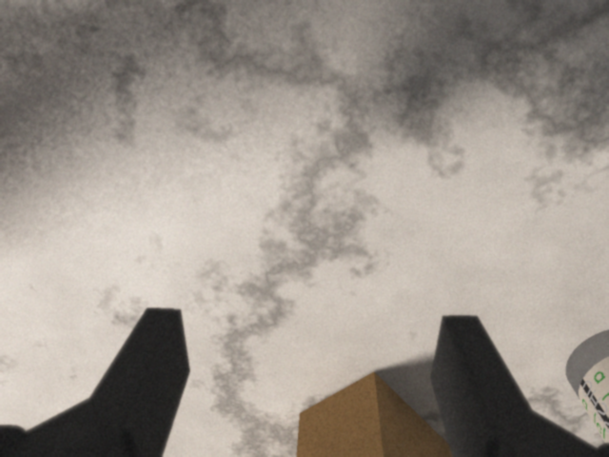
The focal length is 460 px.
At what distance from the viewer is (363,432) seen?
0.22 metres

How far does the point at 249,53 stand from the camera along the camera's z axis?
7.01 inches

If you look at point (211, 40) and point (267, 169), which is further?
point (267, 169)

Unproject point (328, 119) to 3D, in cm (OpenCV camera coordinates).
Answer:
(1.0, -4.5, 18.8)

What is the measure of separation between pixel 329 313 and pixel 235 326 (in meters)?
0.05

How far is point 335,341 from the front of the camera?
24.4cm

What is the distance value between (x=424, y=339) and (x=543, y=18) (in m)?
0.16

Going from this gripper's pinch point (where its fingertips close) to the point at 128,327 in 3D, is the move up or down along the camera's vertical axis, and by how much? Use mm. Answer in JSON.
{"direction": "down", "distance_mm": 25}

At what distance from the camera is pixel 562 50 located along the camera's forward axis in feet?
0.56

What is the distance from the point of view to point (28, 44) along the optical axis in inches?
7.11

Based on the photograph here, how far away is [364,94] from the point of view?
0.18 m

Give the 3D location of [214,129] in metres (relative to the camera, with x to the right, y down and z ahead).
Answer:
(-0.038, -0.042, 0.193)

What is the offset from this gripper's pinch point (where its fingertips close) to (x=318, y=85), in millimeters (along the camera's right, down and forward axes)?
(4, -86, 70)

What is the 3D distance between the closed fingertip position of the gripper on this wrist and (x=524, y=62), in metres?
0.14

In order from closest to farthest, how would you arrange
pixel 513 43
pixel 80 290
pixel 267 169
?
pixel 513 43
pixel 267 169
pixel 80 290

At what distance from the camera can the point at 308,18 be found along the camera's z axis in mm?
171

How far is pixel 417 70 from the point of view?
178mm

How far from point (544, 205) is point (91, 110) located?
0.655 feet

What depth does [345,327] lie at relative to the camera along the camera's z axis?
23.9 cm

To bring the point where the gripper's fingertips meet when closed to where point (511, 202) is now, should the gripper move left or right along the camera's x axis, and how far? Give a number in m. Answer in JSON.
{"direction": "right", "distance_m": 0.090}

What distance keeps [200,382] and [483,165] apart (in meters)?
0.19

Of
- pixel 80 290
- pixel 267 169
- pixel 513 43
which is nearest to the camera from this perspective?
pixel 513 43

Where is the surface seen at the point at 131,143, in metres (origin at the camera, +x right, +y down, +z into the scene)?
(-0.075, -0.037, 0.198)

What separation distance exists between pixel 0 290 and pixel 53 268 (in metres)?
0.04

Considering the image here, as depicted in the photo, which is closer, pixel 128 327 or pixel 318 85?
pixel 318 85

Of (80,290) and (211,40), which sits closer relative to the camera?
(211,40)

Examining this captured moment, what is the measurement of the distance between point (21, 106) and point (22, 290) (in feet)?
0.33
